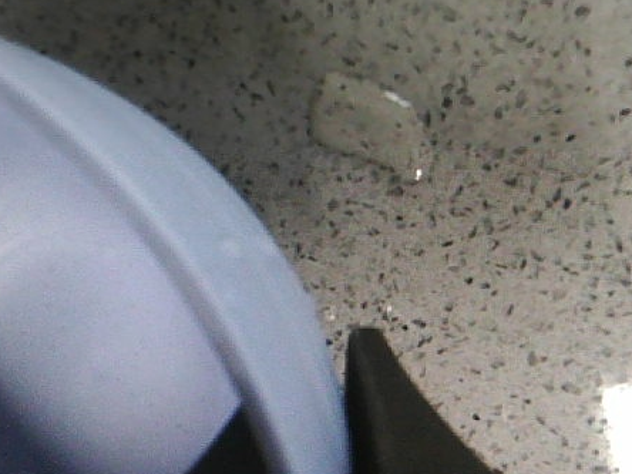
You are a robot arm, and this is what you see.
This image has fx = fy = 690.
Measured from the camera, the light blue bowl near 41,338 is 16.7 centimeters away.
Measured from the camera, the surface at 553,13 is 15.3 centimeters away.
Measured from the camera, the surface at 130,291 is 15.9 centimeters away.
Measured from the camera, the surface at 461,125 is 15.9 centimeters away.
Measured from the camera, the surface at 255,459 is 7.9 centimeters away.
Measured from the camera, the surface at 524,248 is 16.1 centimeters away.
